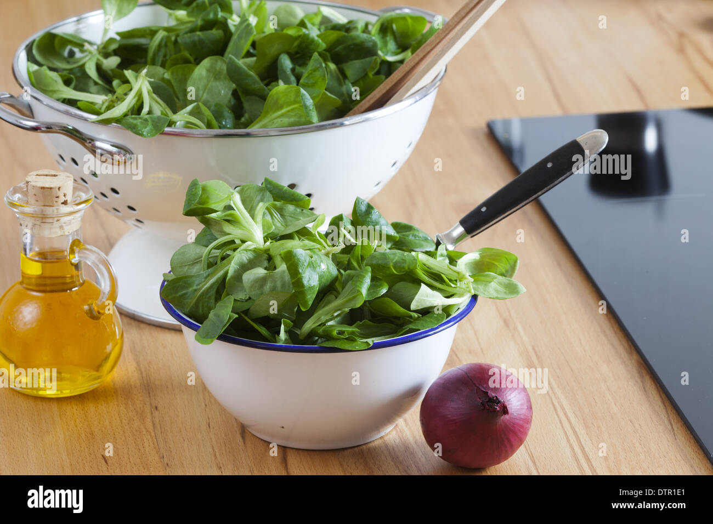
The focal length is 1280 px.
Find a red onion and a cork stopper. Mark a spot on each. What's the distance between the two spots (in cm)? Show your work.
Red onion: pixel (476, 415), depth ≈ 70.9 cm
Cork stopper: pixel (52, 199), depth ≈ 75.2 cm
Difference in the image plane ≈ 27.3 cm
Depth difference = 75.2 − 70.9 = 4.3 cm
Straight-line distance = √(difference in the image plane² + depth difference²) = √(27.3² + 4.3²) = 27.6 cm
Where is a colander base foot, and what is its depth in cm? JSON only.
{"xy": [142, 276], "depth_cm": 89.7}
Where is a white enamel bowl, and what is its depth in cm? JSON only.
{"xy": [320, 384], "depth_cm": 69.9}
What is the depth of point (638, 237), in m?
0.962
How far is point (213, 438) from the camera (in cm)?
76.1
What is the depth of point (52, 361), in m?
0.776
